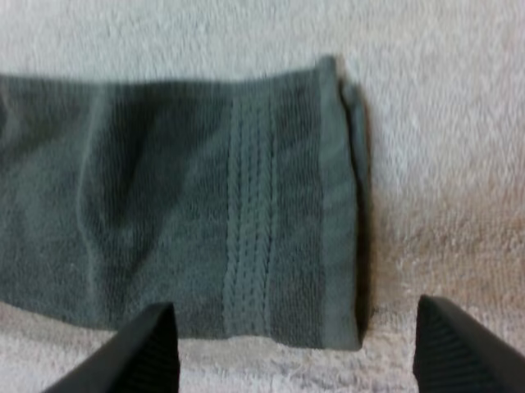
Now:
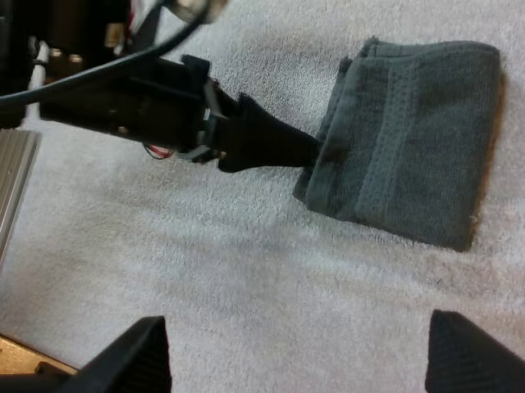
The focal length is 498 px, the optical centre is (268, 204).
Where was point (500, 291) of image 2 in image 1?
out of view
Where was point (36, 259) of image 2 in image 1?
out of view
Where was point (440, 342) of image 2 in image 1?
on the gripper
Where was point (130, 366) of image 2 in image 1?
on the gripper
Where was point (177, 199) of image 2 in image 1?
out of view
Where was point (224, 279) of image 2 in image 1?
out of view
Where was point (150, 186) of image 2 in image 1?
out of view
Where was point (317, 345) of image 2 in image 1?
out of view
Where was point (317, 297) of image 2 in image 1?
out of view
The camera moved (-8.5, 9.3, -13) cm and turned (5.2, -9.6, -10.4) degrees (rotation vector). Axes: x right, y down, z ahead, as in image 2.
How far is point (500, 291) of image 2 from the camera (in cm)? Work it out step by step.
Match in image 1: out of view, so can't triangulate
Depth: about 34.7 cm
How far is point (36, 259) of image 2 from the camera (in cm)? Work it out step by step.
Match in image 1: out of view, so can't triangulate
Depth: about 61.8 cm
